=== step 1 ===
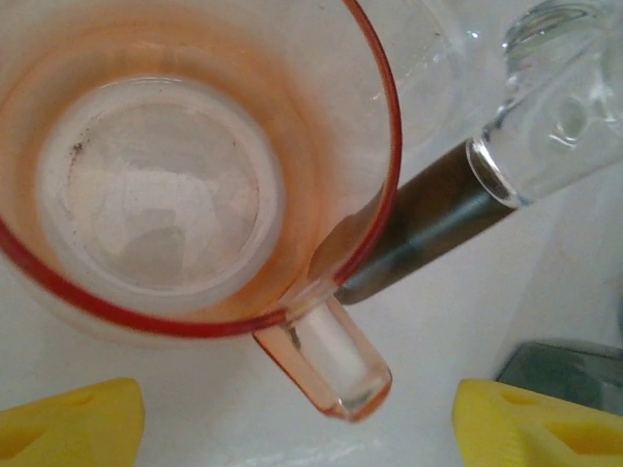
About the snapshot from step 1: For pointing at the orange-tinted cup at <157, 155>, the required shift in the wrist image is up.
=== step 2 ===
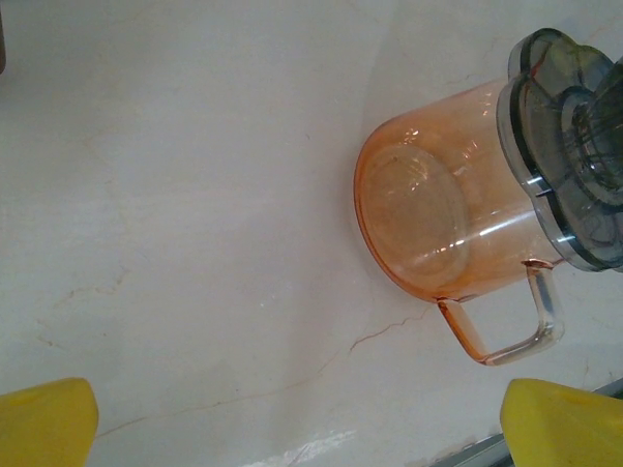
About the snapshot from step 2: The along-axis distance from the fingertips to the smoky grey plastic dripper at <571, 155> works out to 7 cm.
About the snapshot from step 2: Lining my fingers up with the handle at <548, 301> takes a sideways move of 9 cm to the right.
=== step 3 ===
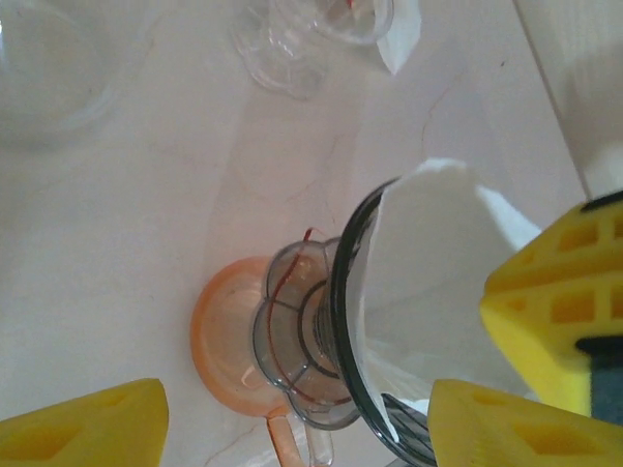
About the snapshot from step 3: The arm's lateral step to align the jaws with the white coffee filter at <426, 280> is 5 cm to the right.
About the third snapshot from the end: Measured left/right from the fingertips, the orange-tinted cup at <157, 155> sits 5 cm to the left.
